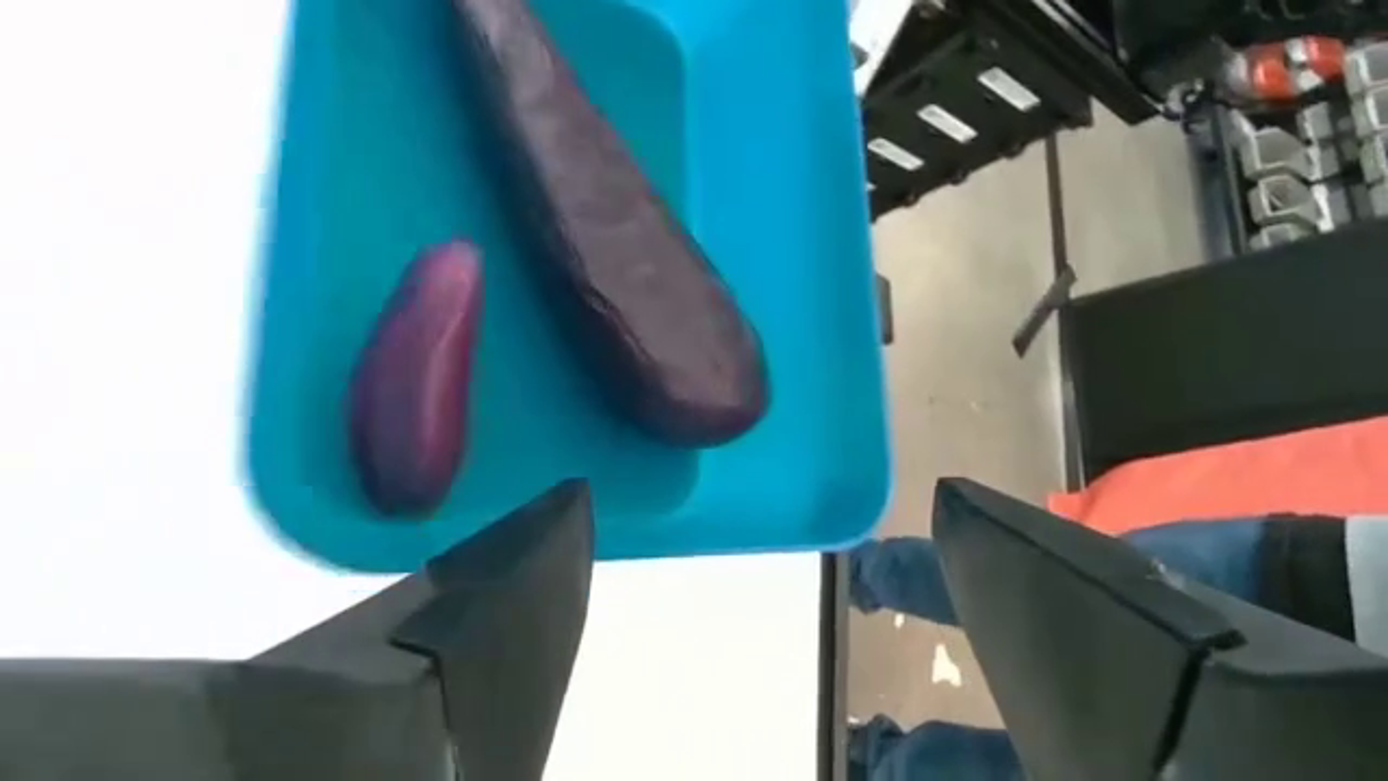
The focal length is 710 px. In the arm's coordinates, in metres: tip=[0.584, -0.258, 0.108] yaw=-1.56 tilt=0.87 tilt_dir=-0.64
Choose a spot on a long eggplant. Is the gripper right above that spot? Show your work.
Long eggplant: pixel (619, 250)
Spot straight below the gripper: (538, 557)
Offset right in the picture: about 0.000 m
Offset up in the picture: about 0.069 m
Picture right, in the arm's axes = (cos(yaw), sin(yaw)) = (cos(-1.56), sin(-1.56)) = (0.011, -1.000)
Picture up, in the arm's axes = (-sin(yaw), cos(yaw)) = (1.000, 0.011)
Move = offset right * picture right + offset up * picture up = 0.000 * (0.011, -1.000) + 0.069 * (1.000, 0.011) = (0.069, 0.001) m
Target = tip + move = (0.584, -0.258) + (0.069, 0.001) = (0.653, -0.257) m
Distance to move = sqrt(0.069^2 + 0.001^2) = 0.069 m
Lined up (within 0.02 m)? 0.069 >= 0.02, so no
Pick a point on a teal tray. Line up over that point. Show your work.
Teal tray: pixel (760, 261)
Spot straight below the gripper: (538, 557)
Offset right in the picture: about 0.049 m
Offset up in the picture: about 0.084 m
Picture right, in the arm's axes = (cos(yaw), sin(yaw)) = (cos(-1.56), sin(-1.56)) = (0.011, -1.000)
Picture up, in the arm's axes = (-sin(yaw), cos(yaw)) = (1.000, 0.011)
Move = offset right * picture right + offset up * picture up = 0.049 * (0.011, -1.000) + 0.084 * (1.000, 0.011) = (0.085, -0.048) m
Target = tip + move = (0.584, -0.258) + (0.085, -0.048) = (0.669, -0.306) m
Distance to move = sqrt(0.085^2 + (-0.048)^2) = 0.098 m
Lined up before moving (within 0.02 m)? 0.098 >= 0.02, so no
